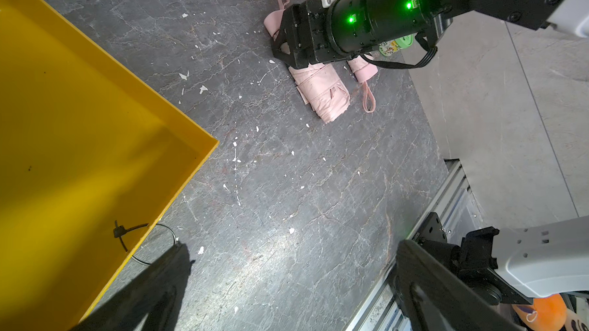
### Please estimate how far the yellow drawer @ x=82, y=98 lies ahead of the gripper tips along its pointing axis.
Estimated 5.0 inches.

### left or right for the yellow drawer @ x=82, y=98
The answer is left.

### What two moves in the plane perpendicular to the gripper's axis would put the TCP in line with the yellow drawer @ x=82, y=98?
Shift 7.5 inches left and 1.0 inches up.

